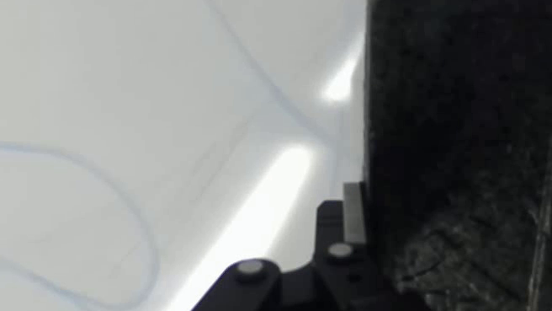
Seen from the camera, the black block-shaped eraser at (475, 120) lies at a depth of 13.1cm.
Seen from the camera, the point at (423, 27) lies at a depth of 12.5cm.
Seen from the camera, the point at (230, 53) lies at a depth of 17.6cm.
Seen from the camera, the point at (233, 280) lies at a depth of 11.8cm.
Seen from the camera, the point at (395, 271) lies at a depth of 14.7cm.
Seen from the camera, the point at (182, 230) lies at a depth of 20.7cm.
